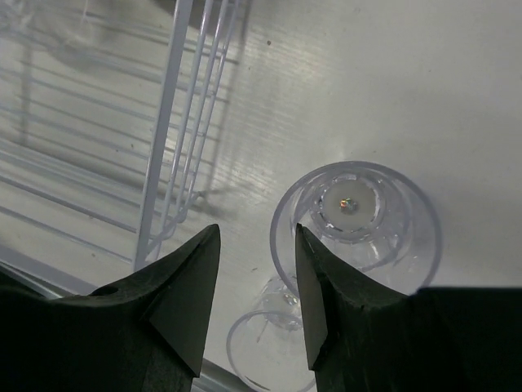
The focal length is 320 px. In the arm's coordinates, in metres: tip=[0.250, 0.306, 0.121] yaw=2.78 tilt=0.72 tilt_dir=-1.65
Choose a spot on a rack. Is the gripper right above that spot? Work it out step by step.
Rack: pixel (103, 126)
Spot straight below the gripper: (295, 193)
Offset right in the image ≈ -0.168 m
Offset up in the image ≈ 0.052 m
Image right, in the arm's axes = (cos(yaw), sin(yaw)) = (cos(2.78), sin(2.78)) = (-0.935, 0.354)
Image up, in the arm's axes = (-sin(yaw), cos(yaw)) = (-0.354, -0.935)
Move = offset right · image right + offset up · image up = -0.168 · (-0.935, 0.354) + 0.052 · (-0.354, -0.935) = (0.139, -0.108) m
New position = tip + move = (0.250, 0.306) + (0.139, -0.108) = (0.389, 0.198) m
Distance to move = √(0.139² + (-0.108)²) = 0.176 m
Lined up (within 0.02 m)? 0.176 ≥ 0.02, so no
